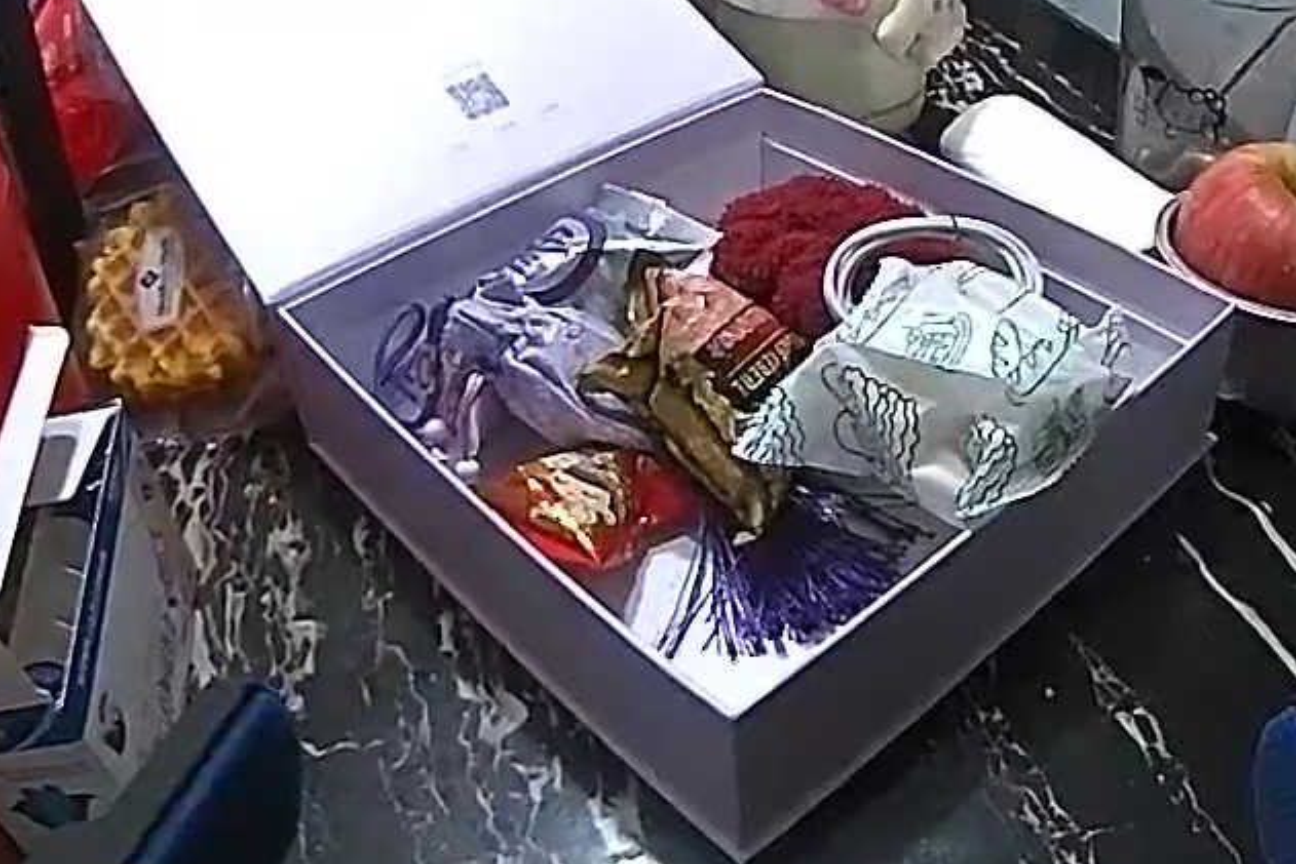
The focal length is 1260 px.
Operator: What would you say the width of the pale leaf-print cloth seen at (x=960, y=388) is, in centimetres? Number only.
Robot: 7.8
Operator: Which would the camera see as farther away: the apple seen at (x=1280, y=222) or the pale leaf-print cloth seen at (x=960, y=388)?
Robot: apple
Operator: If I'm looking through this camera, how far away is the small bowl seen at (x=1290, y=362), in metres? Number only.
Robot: 0.390
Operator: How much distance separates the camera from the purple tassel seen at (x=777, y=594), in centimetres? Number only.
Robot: 35.6
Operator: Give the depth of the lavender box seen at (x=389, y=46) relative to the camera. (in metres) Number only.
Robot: 0.461
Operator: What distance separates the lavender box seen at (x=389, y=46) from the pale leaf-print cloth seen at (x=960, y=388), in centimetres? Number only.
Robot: 27.1
